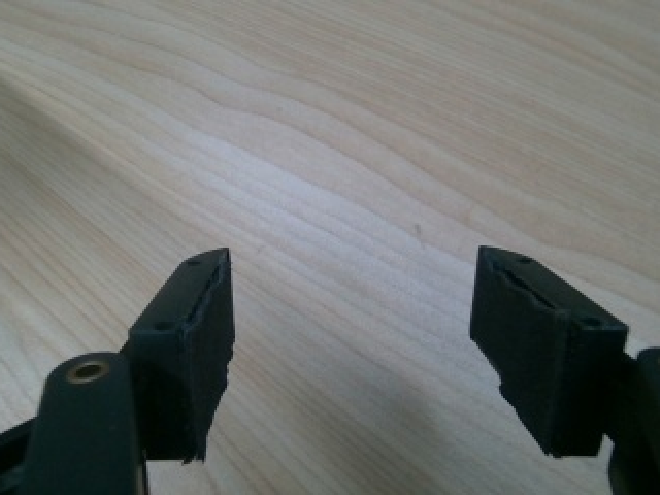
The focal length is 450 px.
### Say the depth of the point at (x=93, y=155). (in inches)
Looks like 6.7 inches.

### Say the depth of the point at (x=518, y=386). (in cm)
8.2 centimetres from the camera.

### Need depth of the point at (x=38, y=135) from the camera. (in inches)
The depth is 6.9 inches.

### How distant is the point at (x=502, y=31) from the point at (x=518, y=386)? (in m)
approx 0.180 metres

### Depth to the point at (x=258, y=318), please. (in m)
That's 0.138 metres.

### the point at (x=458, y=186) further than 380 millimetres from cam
No.

